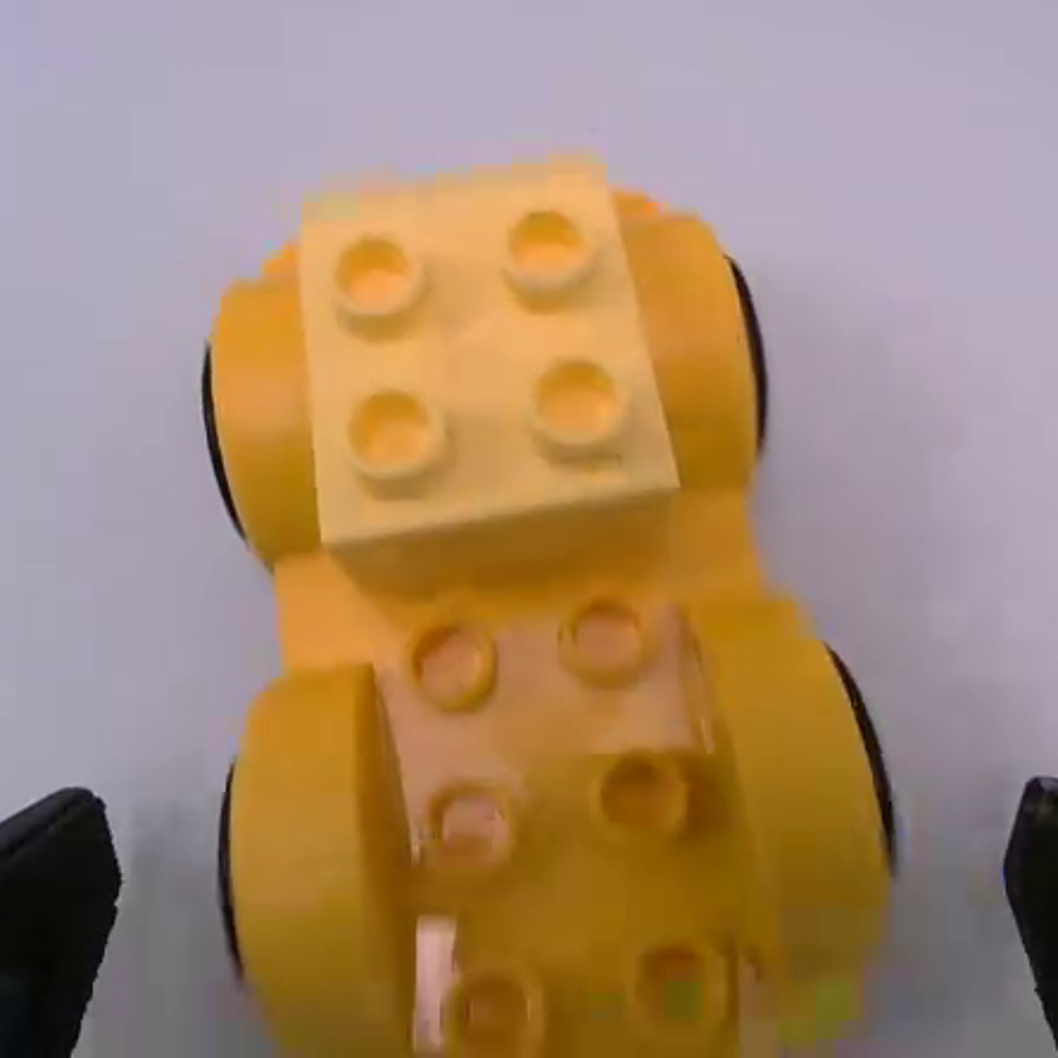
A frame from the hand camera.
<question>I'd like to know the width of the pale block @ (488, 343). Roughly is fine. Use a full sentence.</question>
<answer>The span of the pale block @ (488, 343) from edge to edge is 3 cm.</answer>
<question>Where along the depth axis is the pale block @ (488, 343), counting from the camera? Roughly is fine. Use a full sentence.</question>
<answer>From where the picture was taken, the pale block @ (488, 343) is about 9 cm away.</answer>
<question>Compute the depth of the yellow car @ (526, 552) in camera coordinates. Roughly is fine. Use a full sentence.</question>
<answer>The distance from the camera to the yellow car @ (526, 552) is 9 cm.</answer>
